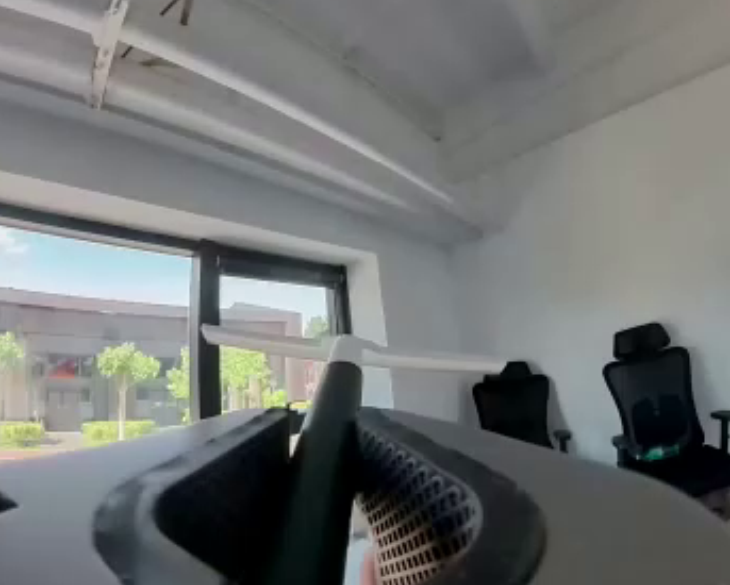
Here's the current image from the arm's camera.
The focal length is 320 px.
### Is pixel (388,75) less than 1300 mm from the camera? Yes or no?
no

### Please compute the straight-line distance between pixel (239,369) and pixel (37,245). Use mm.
1089 mm

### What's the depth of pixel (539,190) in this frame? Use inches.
88.6 in

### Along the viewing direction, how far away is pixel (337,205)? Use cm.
176.8 cm

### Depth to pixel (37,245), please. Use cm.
89.9 cm

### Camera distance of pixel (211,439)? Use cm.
8.0 cm

